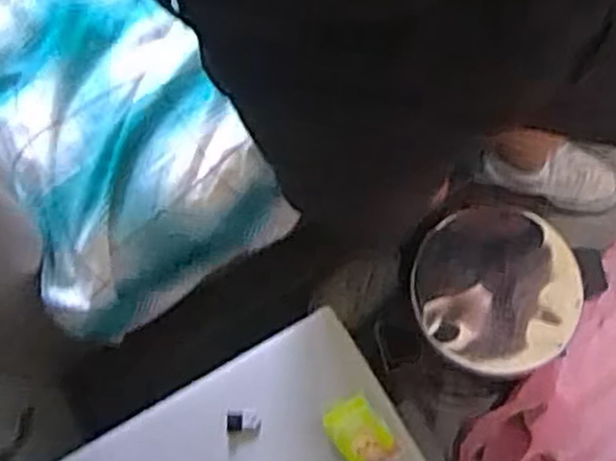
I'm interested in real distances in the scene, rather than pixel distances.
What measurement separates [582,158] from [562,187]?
2.20 inches

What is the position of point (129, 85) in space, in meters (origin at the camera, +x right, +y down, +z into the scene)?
(-0.177, -0.144, 0.857)

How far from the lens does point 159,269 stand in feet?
2.937

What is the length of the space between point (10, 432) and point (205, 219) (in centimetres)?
29.2

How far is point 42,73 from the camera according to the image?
858 millimetres

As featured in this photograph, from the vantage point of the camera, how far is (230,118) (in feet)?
2.756

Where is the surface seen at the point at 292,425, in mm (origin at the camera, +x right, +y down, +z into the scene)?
(-14, 197, 790)

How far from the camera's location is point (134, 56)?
867 millimetres

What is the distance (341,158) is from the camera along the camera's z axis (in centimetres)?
61.6

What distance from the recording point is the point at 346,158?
0.613 metres

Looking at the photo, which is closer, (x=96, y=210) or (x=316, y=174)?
(x=316, y=174)

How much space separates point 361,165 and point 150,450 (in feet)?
1.175

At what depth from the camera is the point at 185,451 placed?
77.6cm

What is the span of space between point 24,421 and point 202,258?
0.252 meters

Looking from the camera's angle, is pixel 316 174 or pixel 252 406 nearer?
pixel 316 174

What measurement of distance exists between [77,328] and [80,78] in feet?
0.854

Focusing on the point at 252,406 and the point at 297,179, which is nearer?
the point at 297,179

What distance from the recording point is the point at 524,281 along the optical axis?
3.102 feet

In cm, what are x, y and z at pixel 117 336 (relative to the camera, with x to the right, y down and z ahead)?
(-22.1, 12.9, 96.0)

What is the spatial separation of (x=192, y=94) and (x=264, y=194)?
0.123 m

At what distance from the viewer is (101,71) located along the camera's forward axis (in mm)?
862
